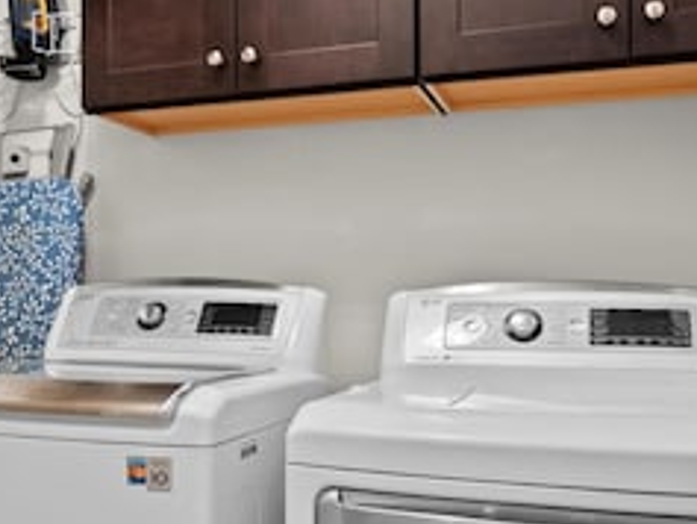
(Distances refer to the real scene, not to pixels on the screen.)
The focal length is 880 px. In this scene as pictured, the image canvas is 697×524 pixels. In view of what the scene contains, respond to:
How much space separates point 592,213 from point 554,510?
0.95m

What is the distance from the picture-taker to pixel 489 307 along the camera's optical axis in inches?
69.6

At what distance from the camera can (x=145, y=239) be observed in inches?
90.4

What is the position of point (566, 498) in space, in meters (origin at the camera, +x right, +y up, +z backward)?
(0.29, -0.32, -1.18)

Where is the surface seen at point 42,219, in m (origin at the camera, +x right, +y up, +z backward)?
(-0.79, 0.11, -2.22)

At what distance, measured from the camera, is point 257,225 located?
221 cm

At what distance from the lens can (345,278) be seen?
2127 millimetres

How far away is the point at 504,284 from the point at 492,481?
2.19ft

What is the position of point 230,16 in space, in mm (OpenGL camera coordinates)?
(-251, 506, -1853)

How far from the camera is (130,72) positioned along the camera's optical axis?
6.33 feet

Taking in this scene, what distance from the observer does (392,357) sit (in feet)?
5.82

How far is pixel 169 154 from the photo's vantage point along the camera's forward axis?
2289mm

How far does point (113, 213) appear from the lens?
2331mm

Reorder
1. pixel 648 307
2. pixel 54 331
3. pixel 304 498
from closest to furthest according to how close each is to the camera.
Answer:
pixel 304 498 → pixel 648 307 → pixel 54 331

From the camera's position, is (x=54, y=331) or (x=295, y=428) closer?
(x=295, y=428)

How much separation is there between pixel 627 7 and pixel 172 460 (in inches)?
43.5

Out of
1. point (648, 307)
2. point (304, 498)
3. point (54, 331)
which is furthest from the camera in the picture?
point (54, 331)

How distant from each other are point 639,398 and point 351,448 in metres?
0.59

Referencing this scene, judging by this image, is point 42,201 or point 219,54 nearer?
point 219,54

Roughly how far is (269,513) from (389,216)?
84cm

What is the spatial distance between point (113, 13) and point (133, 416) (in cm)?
101

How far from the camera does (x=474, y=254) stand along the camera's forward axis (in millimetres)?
2044

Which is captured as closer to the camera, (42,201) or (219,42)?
(219,42)
